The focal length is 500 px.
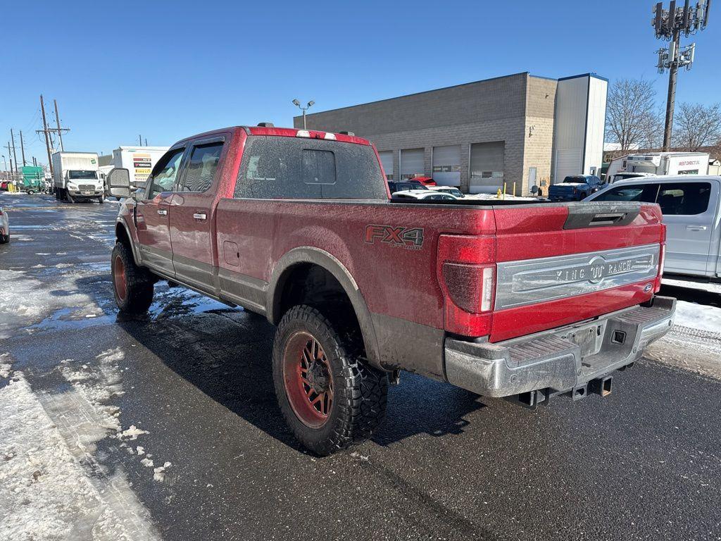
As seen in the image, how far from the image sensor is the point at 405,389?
4207 millimetres

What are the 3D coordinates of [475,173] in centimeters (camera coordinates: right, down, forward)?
(976, -821, 4197)

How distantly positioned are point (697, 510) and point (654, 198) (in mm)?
6741

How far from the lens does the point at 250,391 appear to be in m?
4.11

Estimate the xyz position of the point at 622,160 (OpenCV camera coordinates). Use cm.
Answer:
(1570, -657, 2972)

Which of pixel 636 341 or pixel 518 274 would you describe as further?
pixel 636 341

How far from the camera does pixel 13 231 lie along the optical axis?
1766 centimetres

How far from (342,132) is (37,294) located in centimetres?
582

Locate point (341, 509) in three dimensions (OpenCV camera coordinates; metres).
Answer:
(-0.10, 1.27, 2.62)

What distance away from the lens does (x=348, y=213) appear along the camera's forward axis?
9.13ft

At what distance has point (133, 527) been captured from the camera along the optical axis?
246 centimetres

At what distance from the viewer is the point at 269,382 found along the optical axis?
431 cm

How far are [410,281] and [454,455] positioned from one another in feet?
4.58

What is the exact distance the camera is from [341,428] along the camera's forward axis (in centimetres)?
287

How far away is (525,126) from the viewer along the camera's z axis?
37.4 meters

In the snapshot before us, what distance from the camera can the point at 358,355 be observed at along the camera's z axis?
2.90 metres

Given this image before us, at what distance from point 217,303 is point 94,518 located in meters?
4.70

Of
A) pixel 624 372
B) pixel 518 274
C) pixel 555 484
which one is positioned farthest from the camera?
pixel 624 372

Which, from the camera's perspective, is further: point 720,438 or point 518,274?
point 720,438

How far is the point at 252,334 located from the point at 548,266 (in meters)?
3.96

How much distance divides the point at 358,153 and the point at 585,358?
305cm

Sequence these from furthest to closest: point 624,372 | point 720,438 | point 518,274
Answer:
point 624,372 → point 720,438 → point 518,274

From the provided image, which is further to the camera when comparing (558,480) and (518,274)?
(558,480)
